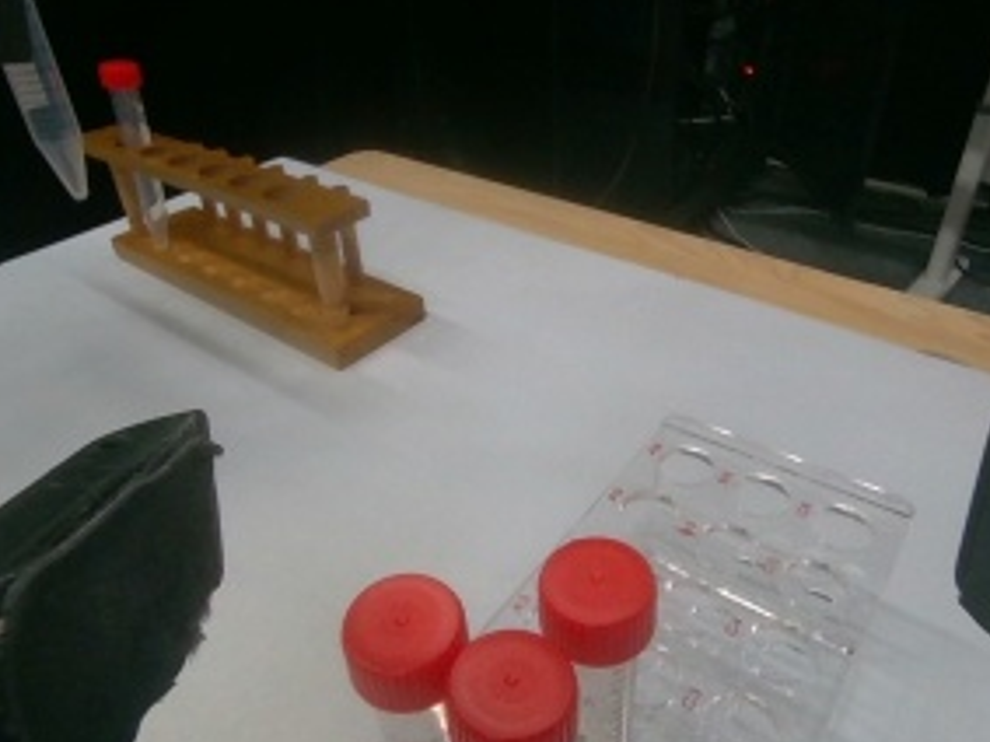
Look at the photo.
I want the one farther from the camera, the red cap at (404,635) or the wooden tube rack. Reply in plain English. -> I'd go with the wooden tube rack.
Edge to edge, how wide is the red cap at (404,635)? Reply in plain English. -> Around 19 mm across.
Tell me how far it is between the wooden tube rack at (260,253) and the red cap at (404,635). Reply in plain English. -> Roughly 422 mm.
